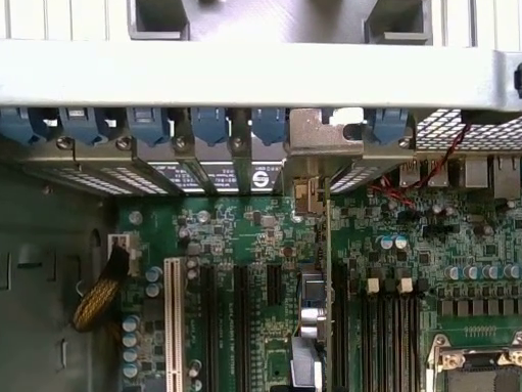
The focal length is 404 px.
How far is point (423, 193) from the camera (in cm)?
26.0
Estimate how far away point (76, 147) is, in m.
0.141
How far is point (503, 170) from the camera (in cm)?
23.5
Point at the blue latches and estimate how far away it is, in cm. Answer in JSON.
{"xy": [145, 123], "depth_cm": 13.1}
